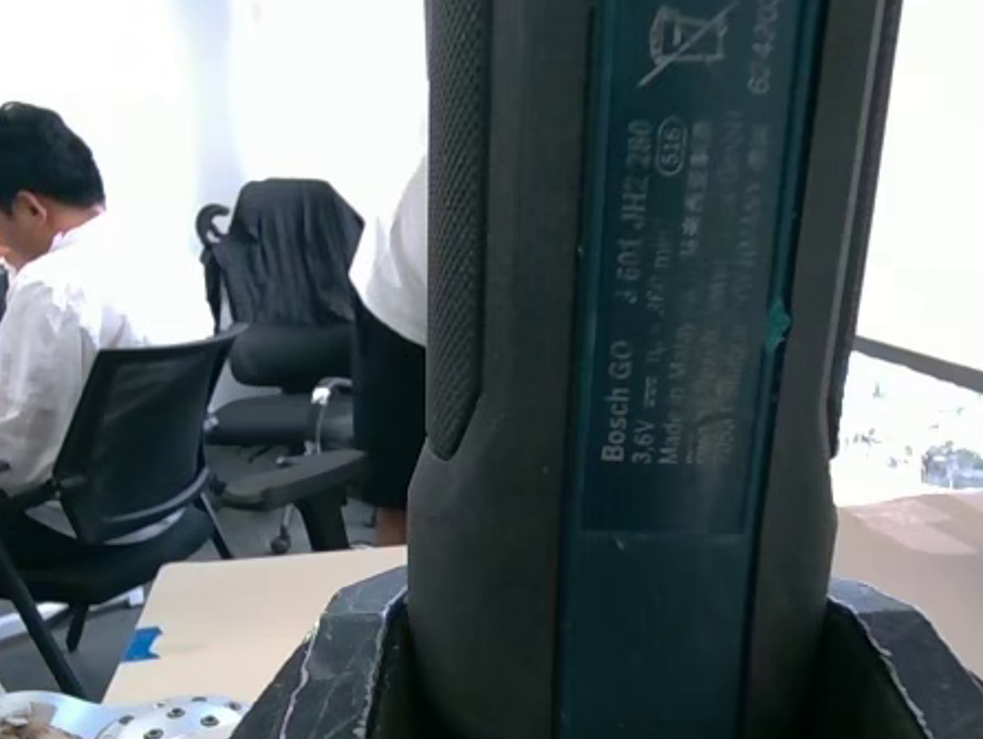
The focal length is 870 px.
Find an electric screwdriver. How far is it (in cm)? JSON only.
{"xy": [655, 135], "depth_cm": 5.7}
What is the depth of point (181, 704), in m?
0.28
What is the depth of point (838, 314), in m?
0.06
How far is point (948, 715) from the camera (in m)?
0.06
